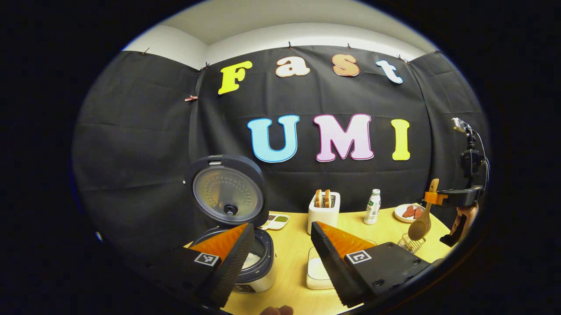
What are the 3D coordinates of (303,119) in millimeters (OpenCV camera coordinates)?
(136, -268, 788)

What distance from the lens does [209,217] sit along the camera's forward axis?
36.5 cm

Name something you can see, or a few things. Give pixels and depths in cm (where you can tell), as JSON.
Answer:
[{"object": "white plate", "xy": [399, 213]}, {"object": "white toaster", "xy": [324, 211], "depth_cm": 47.7}, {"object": "shallow white container", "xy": [316, 271]}, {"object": "small divided dish", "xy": [276, 221], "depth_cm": 67.2}, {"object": "white bottle", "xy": [373, 206], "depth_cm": 48.3}, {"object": "rice cooker", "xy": [264, 276]}]

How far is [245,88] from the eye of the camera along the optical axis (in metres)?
0.858

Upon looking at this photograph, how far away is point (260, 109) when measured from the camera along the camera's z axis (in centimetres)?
85.0

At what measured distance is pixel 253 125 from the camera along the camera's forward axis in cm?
86.4

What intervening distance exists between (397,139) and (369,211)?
1.711 ft

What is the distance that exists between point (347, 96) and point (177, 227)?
1474mm

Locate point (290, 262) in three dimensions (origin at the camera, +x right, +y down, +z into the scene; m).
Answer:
(0.032, 0.401, 0.355)

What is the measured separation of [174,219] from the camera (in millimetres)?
656

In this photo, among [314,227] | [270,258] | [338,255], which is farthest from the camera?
[270,258]

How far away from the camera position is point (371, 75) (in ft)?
2.047

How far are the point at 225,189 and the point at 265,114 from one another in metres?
0.646

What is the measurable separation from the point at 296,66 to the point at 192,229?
154.3cm

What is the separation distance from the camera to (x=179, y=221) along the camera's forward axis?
0.694 m

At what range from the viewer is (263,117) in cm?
84.9

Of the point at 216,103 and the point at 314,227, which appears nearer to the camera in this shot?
the point at 314,227

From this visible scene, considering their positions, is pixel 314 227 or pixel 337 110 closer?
pixel 314 227
